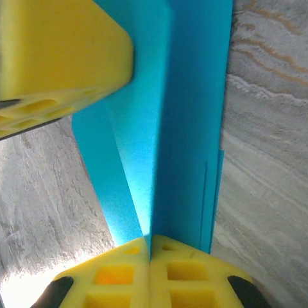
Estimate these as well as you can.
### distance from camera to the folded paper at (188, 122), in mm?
~83 mm.

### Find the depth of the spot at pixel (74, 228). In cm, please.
~14.6 cm.

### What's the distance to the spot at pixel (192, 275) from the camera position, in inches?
~2.9 in.

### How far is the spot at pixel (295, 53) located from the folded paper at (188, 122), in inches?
~1.4 in.

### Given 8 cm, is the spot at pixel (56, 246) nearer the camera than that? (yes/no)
No.

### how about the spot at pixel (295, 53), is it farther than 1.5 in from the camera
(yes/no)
Yes.

